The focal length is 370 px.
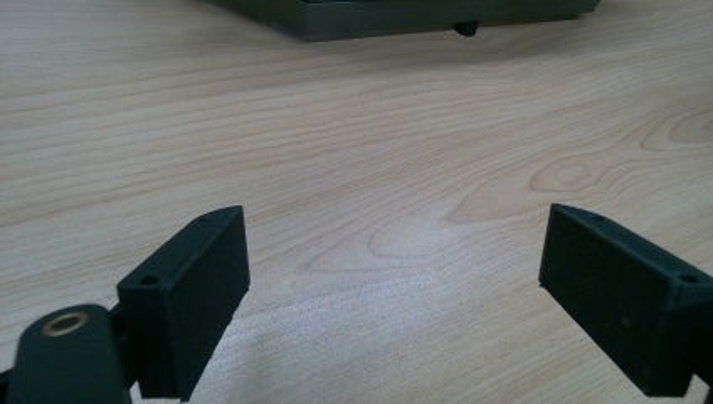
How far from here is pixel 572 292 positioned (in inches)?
3.36

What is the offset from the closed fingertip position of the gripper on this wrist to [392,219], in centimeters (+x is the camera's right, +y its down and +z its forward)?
(1.3, 0.3, 11.7)

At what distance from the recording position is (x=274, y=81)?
11.18 inches

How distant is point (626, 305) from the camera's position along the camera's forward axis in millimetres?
71

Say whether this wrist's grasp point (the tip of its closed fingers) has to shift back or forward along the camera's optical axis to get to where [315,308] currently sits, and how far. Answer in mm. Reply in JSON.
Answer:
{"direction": "forward", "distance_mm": 76}

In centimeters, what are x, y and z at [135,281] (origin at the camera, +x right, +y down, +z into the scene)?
(-3.9, 1.4, 6.5)

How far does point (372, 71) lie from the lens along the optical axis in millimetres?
314

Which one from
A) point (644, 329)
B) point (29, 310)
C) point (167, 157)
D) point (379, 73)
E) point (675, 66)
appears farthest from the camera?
point (675, 66)

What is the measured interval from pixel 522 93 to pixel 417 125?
0.124 m

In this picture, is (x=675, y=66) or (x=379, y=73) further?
(x=675, y=66)

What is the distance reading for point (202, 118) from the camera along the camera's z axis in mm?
248

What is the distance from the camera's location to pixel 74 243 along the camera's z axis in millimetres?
184

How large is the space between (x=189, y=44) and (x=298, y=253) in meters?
0.205

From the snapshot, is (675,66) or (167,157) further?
(675,66)

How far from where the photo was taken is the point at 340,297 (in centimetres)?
19.6

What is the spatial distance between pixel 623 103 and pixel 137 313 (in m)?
0.436

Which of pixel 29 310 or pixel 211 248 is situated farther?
pixel 29 310

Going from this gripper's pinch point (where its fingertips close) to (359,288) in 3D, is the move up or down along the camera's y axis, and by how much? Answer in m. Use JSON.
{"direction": "down", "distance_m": 0.040}

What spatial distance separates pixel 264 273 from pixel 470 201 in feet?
0.476

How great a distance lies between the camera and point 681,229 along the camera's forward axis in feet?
0.898

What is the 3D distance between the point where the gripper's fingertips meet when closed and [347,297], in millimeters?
95

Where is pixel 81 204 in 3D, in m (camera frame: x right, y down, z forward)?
(-0.149, 0.001, 0.196)

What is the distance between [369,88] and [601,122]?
0.218 meters

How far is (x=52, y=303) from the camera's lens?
166mm

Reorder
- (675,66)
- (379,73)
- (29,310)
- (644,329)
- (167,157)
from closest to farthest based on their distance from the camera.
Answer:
1. (644,329)
2. (29,310)
3. (167,157)
4. (379,73)
5. (675,66)

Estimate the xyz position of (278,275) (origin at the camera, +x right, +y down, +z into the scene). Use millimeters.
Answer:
(-42, 39, 196)

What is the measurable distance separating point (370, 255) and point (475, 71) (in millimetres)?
225
